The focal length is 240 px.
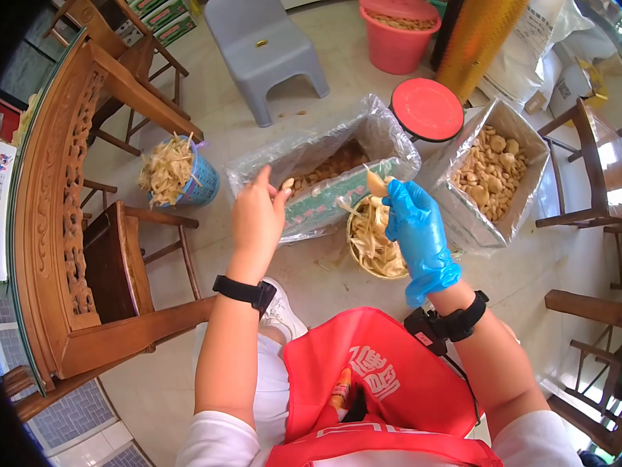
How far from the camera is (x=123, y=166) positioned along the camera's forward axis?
1.046 m

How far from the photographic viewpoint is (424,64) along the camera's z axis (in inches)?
30.32

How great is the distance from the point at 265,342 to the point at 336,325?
0.154m

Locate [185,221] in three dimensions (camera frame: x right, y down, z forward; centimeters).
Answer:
(-47.1, -4.3, 80.3)

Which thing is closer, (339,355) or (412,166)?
(339,355)

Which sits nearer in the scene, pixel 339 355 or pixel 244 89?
pixel 339 355

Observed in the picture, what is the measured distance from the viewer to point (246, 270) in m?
0.286

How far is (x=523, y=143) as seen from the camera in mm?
470

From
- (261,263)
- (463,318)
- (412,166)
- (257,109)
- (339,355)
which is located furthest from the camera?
(257,109)

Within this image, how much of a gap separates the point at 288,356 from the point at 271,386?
9.9 centimetres

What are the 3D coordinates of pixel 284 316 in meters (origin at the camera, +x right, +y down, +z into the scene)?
(-0.086, 0.262, 0.721)

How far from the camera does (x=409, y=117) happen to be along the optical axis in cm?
55.9

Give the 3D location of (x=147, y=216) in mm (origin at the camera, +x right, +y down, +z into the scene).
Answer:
(-509, -51, 613)

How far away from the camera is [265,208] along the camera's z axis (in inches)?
12.01

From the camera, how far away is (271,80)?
65.5 cm

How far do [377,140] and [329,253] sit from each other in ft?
1.319

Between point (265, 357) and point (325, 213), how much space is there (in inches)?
13.84

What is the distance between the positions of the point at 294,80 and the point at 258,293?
0.911 m

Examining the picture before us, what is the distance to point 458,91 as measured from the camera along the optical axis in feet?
2.099

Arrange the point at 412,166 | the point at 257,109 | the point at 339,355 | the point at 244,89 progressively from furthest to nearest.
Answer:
the point at 257,109 > the point at 244,89 > the point at 412,166 > the point at 339,355

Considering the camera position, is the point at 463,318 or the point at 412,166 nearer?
the point at 463,318

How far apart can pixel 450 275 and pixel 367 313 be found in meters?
0.326

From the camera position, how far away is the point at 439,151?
0.563 meters
